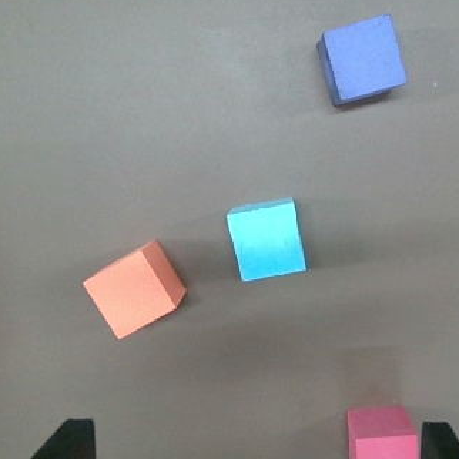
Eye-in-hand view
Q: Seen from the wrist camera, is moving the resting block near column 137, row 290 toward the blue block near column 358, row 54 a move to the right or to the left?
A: right
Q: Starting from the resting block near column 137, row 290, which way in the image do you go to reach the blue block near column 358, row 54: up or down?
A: up
